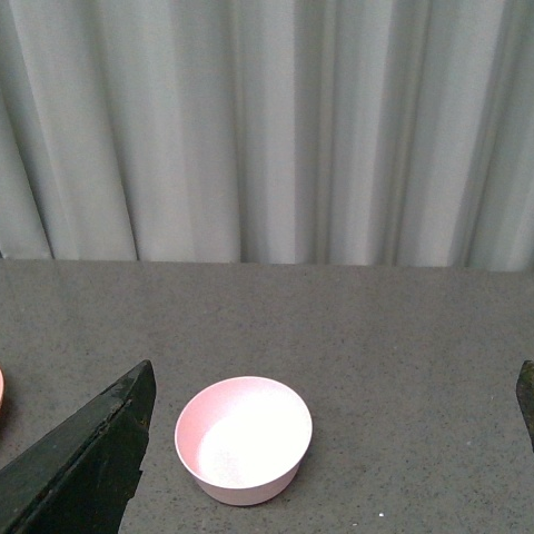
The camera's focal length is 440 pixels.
How far are you from the bowl at (244, 431)? Measure from the fingertips. Measure in centimetres. Digits only.
Answer: 37.4
